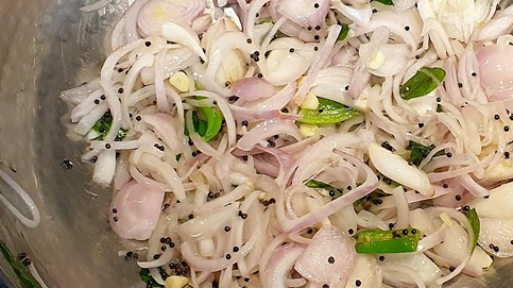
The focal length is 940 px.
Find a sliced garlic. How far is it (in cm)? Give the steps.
Pixel: (399, 170)
Edge pixels: (368, 149), (434, 192)
Apparent size = sqrt((434 - 368)**2 + (192 - 149)**2) = 79 px
Real size ~ 2.9 cm
Distance = focal length * real size / apparent size = 940 * 2.9 / 79 = 34.5 cm
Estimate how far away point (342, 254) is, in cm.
32.8
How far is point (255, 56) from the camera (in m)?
0.362
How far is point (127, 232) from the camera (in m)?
0.339
